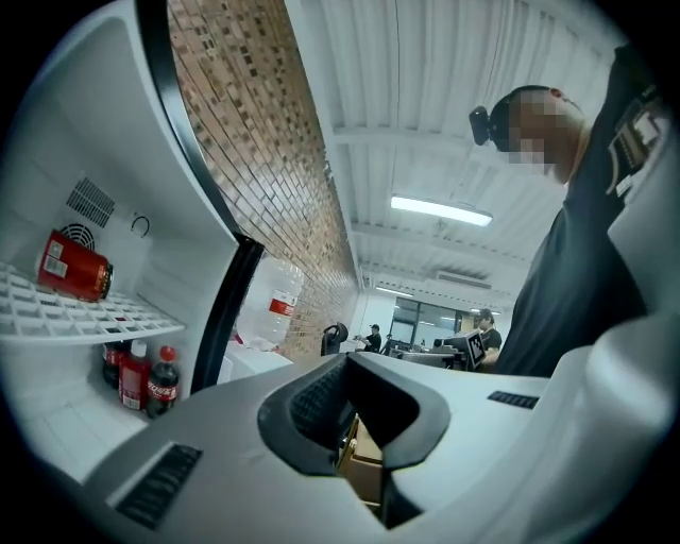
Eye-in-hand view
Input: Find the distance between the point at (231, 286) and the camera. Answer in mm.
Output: The point at (231, 286) sits about 299 mm away.
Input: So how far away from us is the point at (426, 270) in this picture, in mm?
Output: 3901 mm or so.
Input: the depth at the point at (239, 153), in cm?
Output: It's 57 cm away.
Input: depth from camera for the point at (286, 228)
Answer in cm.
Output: Looks like 109 cm.
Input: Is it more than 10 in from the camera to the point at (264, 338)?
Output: Yep.
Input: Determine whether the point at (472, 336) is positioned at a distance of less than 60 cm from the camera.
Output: Yep.
